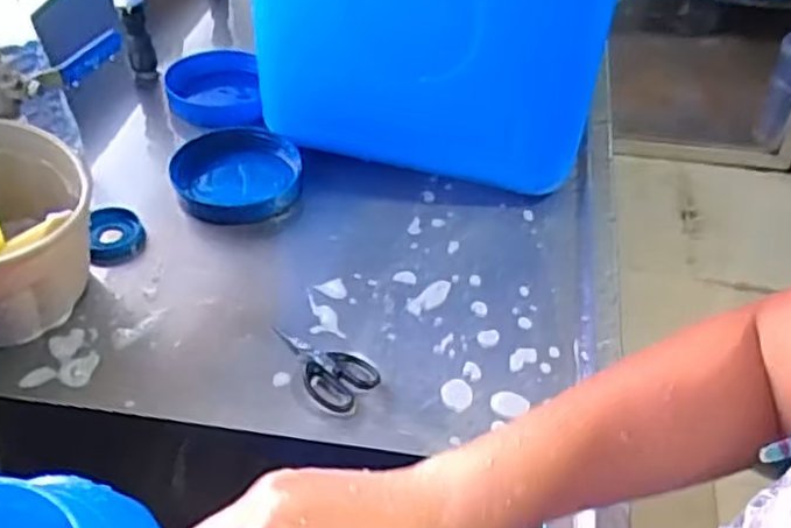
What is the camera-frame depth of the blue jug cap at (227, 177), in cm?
76.3
